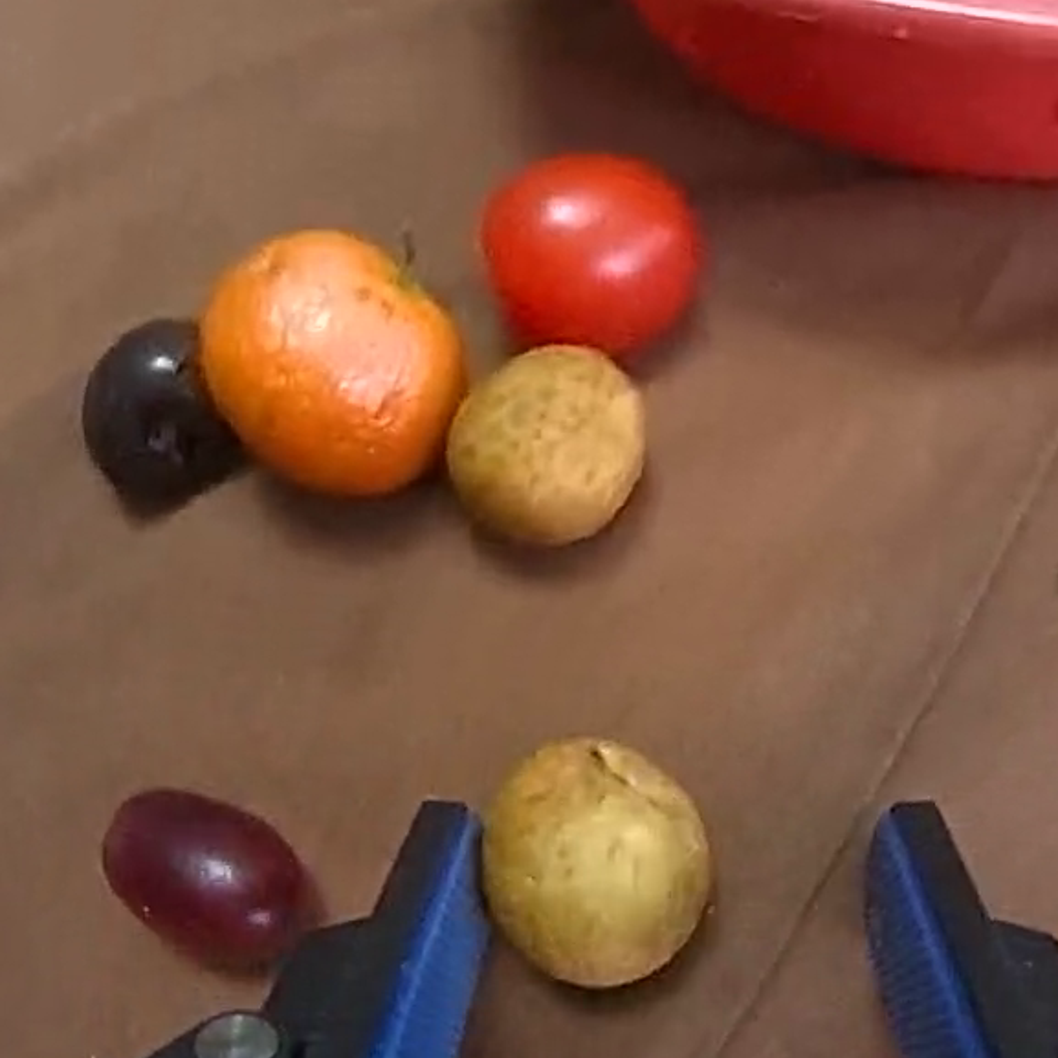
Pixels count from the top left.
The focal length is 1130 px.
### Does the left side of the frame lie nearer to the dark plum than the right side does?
yes

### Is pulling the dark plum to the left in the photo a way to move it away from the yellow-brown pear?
yes

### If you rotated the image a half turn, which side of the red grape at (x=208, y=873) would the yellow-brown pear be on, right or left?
left

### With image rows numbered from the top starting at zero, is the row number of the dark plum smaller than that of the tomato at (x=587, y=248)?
no

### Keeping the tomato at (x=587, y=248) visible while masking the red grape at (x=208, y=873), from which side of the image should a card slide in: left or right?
left

